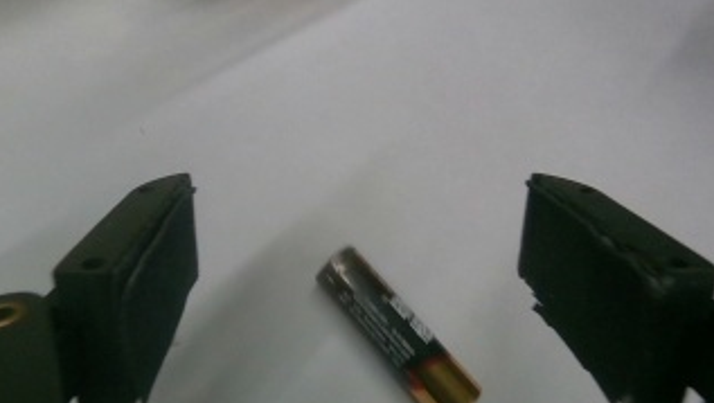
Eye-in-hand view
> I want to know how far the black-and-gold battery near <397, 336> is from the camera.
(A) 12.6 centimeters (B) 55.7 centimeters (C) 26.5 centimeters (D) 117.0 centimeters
(A) 12.6 centimeters
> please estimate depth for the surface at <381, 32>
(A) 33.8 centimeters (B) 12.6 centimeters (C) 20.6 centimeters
(C) 20.6 centimeters
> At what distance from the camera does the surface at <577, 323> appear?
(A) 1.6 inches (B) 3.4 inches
(B) 3.4 inches
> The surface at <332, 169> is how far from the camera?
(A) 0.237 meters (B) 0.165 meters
(B) 0.165 meters
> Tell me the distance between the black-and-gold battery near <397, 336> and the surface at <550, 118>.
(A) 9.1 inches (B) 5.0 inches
(B) 5.0 inches
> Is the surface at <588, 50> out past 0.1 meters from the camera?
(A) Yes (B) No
(A) Yes
